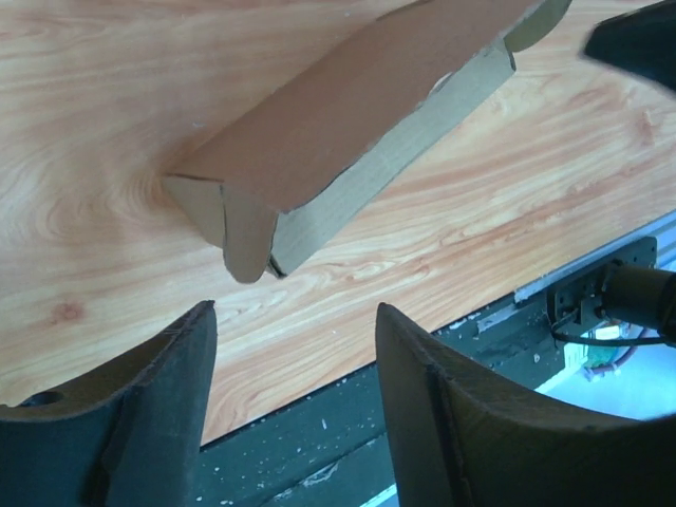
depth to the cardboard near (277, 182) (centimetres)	17.7
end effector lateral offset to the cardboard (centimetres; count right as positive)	-0.7
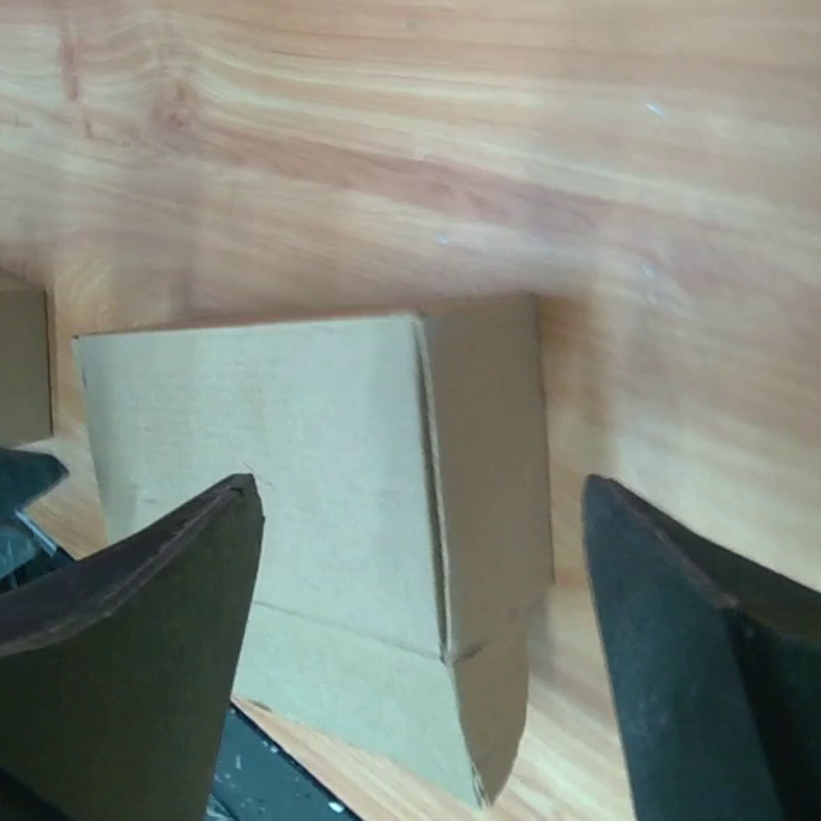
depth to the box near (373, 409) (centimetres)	19.0
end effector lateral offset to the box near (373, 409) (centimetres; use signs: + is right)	-0.7
